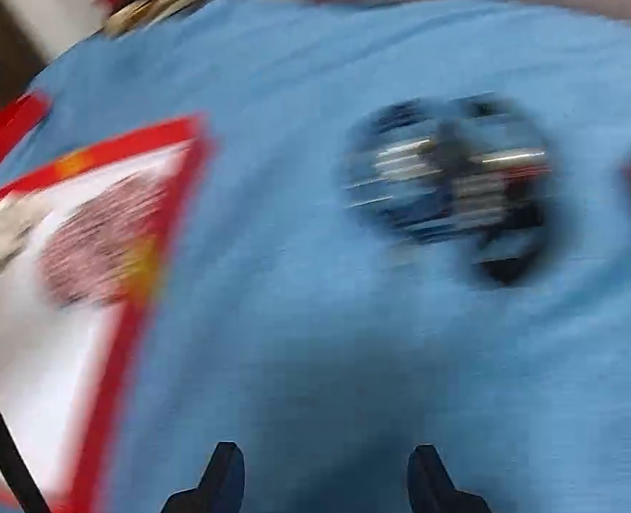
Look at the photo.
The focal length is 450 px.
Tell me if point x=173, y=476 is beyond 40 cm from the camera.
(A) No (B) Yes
(A)
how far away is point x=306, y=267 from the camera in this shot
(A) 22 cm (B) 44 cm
(A)
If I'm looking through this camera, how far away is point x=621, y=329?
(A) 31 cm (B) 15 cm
(B)
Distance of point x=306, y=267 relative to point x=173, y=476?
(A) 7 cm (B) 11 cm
(B)
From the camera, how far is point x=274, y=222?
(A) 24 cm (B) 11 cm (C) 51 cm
(A)
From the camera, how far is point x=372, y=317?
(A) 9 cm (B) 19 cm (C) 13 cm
(B)
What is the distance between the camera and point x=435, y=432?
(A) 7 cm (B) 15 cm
(B)
